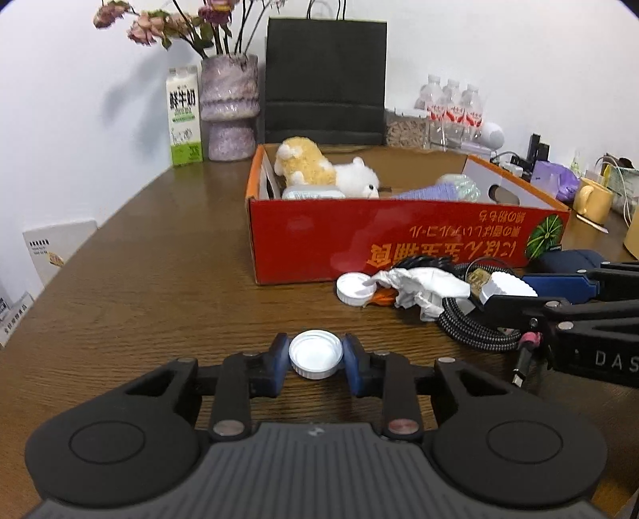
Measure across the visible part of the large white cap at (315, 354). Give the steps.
Real size ~ 2.8 cm
Endpoints: (315, 329), (315, 379)
Size in the image = 379 - 329 = 50 px
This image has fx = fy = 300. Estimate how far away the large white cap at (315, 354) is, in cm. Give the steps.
Depth = focal length * real size / size in the image = 300 * 2.8 / 50 = 16.8 cm
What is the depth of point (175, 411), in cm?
6.4
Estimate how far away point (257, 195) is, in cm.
21.0
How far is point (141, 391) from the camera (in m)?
0.07
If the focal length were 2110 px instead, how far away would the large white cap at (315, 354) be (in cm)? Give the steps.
Depth = focal length * real size / size in the image = 2110 * 2.8 / 50 = 118.2 cm
